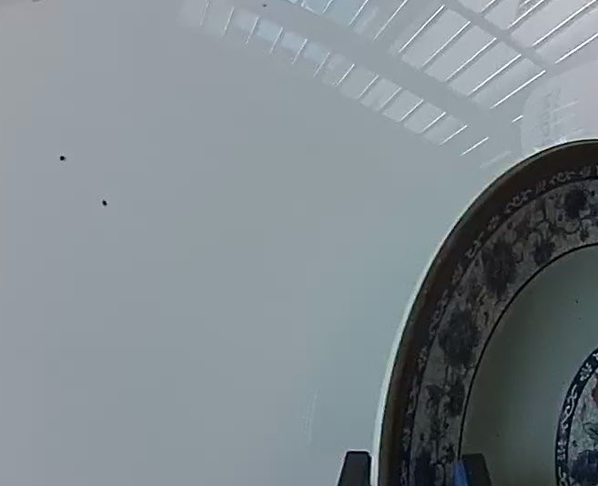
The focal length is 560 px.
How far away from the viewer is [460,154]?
15.5 centimetres

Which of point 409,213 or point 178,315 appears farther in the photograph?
point 409,213

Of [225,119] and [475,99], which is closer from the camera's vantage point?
[225,119]

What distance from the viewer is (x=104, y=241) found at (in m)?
0.120

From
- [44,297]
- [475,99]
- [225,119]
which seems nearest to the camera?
[44,297]

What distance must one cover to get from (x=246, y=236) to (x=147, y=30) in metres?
0.062

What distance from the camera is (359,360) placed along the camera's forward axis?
0.129 m

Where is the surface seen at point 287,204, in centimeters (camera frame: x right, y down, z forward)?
(-0.3, -0.9, 13.5)

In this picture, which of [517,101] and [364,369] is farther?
[517,101]

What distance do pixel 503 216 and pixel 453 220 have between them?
18mm

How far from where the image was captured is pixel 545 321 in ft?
0.466

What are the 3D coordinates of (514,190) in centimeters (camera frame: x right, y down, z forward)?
(5.3, -1.4, 13.2)

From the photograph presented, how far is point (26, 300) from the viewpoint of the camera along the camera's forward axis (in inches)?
4.37

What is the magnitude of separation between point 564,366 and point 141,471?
115mm

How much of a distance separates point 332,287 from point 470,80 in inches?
3.29

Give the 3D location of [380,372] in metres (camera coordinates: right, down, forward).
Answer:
(0.019, 0.031, 0.130)

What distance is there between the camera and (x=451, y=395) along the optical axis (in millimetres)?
123

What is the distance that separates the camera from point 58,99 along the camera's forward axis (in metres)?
0.124

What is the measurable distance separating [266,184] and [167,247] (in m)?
0.029

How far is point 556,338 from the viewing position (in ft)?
0.467

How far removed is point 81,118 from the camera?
0.125 m

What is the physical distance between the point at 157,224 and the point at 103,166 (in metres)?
0.019

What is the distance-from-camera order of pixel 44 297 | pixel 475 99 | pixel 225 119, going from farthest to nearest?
1. pixel 475 99
2. pixel 225 119
3. pixel 44 297
